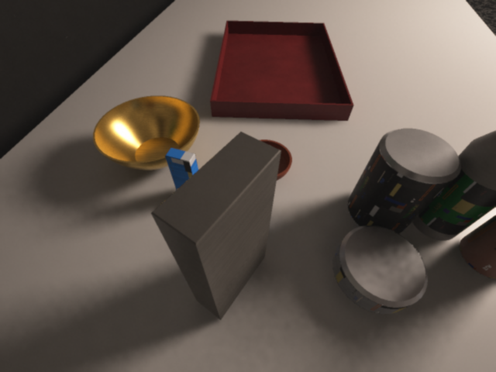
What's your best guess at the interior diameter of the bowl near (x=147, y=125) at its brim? Approximately 0.133 m
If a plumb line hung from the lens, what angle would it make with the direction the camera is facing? Approximately 38°
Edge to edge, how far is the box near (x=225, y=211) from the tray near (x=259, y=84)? Approximately 0.234 m
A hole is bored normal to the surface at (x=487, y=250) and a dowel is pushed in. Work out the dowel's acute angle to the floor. Approximately 0°
